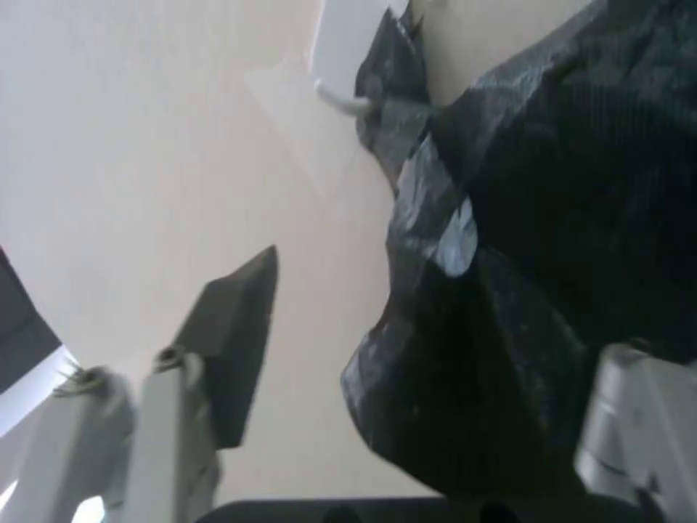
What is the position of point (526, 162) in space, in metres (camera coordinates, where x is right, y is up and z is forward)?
(0.056, 0.023, 0.110)

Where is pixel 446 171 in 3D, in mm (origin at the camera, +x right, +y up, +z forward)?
(35, 24, 126)

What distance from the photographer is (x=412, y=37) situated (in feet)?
0.507

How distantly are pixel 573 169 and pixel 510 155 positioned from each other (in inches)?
0.71

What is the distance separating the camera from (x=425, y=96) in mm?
157

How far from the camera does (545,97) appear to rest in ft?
0.337

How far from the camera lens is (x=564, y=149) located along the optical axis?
0.105 metres

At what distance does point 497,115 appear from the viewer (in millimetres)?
112

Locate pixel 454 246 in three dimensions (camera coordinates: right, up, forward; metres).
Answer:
(0.037, 0.004, 0.125)

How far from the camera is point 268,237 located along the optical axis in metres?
0.299

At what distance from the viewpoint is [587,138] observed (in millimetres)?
100

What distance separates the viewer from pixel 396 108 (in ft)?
0.513

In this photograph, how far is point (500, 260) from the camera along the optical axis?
0.116 meters
